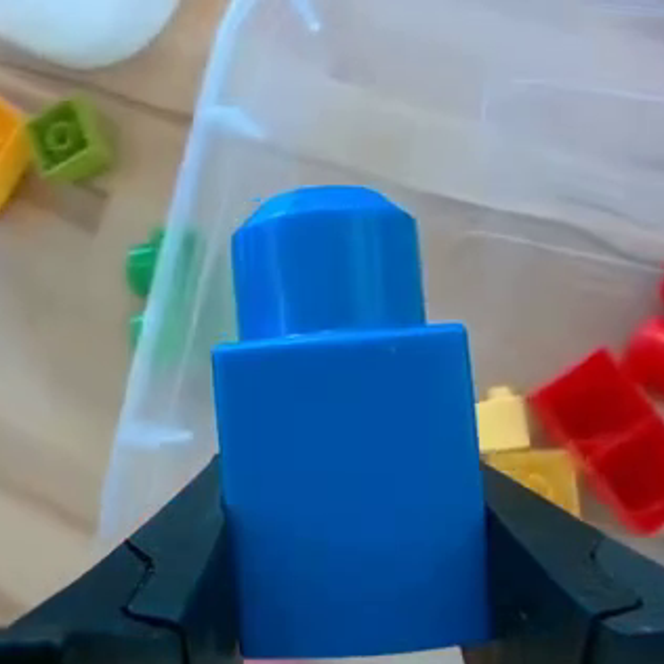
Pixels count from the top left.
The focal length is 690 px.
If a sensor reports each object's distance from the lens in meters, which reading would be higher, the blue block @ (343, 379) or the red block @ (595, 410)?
the red block
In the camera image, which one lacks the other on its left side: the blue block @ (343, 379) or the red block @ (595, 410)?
the blue block
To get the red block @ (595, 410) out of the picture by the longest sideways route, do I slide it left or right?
left
